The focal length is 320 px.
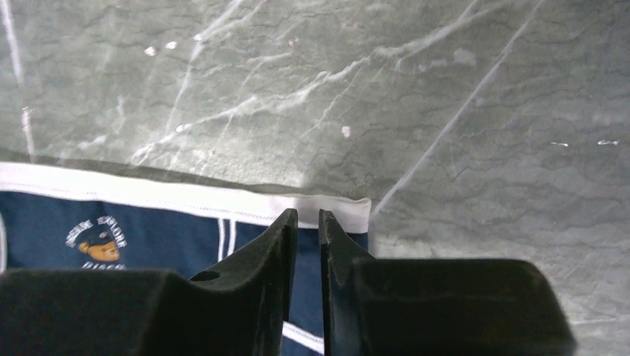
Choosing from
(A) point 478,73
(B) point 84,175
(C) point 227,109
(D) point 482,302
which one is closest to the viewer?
(D) point 482,302

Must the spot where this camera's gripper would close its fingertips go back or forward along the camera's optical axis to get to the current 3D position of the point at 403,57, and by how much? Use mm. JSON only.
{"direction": "back", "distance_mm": 23}

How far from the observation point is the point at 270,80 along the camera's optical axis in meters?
0.138

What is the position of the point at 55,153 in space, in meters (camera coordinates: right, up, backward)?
(-0.142, 0.012, -0.170)

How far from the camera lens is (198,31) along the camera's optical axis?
0.135 metres

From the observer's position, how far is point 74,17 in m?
0.141

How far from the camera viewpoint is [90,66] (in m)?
0.148

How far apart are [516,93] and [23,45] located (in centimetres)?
21.9

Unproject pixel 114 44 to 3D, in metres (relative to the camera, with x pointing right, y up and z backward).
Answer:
(-0.092, 0.059, -0.143)

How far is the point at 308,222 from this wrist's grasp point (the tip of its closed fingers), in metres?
0.010

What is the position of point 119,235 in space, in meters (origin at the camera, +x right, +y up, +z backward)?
(-0.111, -0.033, -0.176)

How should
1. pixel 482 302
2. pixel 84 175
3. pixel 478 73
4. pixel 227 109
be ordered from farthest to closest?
pixel 84 175
pixel 227 109
pixel 478 73
pixel 482 302

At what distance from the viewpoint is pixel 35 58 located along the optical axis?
5.95 inches

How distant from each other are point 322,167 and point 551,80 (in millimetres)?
97

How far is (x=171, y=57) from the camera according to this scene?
14.1 cm

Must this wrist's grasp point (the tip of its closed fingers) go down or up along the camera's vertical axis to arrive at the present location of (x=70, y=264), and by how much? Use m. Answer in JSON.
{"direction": "down", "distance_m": 0.033}

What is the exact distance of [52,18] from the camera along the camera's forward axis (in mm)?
142

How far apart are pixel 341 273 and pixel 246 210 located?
97mm

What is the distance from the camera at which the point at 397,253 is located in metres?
0.160

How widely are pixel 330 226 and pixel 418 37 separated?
0.080m

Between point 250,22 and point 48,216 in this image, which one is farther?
point 48,216

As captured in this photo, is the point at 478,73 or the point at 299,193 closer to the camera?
the point at 478,73

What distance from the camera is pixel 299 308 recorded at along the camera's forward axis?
175 millimetres

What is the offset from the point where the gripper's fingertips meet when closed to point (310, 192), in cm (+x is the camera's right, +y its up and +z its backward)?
(0.1, 1.1, -0.6)

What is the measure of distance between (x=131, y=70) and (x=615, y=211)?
222mm

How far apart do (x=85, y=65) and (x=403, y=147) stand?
0.151 m

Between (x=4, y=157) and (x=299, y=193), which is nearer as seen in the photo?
(x=299, y=193)
